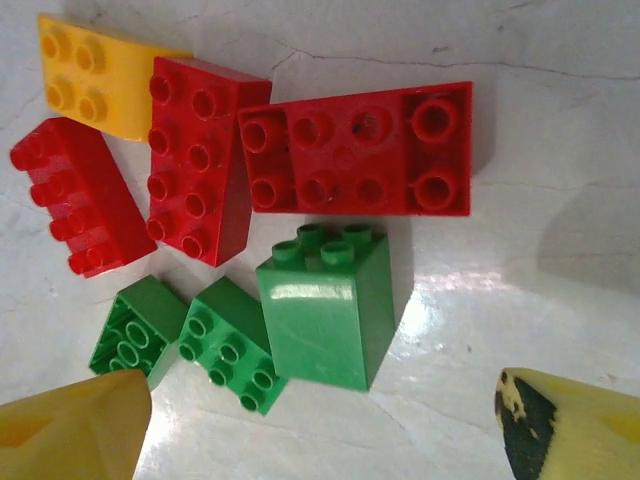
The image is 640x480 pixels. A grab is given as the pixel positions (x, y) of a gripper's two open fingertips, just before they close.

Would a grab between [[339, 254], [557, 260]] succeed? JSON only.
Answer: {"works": false, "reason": "finger_hits_object"}

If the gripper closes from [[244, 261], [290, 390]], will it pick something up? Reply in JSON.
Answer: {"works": false, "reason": "misses"}

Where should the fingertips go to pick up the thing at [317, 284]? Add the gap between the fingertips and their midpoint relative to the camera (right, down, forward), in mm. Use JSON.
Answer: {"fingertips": [[364, 204], [386, 366]], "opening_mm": 58, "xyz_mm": [20, 16, 127]}

